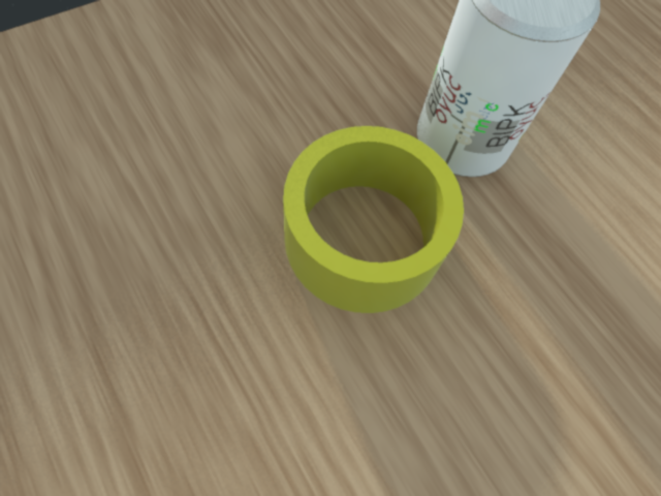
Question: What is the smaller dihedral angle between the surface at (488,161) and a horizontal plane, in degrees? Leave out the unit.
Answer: 90

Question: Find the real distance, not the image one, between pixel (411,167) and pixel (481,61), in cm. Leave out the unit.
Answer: 7

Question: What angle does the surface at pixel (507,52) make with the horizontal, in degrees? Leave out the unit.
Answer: 90

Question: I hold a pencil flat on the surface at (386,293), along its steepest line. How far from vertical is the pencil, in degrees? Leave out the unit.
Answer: 0

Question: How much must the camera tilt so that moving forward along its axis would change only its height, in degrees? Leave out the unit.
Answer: 26

